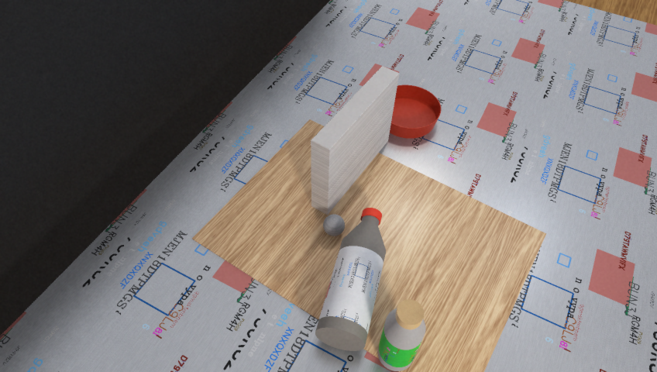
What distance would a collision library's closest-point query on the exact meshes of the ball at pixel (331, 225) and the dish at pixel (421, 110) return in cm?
21.6
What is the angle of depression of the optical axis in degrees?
52
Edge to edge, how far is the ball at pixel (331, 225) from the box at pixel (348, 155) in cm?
1.5
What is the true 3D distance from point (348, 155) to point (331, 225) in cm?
10.7
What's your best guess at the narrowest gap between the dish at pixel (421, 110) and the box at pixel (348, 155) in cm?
1.7
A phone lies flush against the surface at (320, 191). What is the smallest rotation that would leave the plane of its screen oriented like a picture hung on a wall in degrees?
0
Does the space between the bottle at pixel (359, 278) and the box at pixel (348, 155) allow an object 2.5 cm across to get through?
Yes
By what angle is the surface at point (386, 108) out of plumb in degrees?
0
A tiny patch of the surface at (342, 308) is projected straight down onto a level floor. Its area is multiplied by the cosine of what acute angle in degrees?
10
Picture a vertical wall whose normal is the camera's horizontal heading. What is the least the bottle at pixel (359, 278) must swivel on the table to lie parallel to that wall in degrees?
75
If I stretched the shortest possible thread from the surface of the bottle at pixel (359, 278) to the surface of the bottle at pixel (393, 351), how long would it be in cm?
1.7
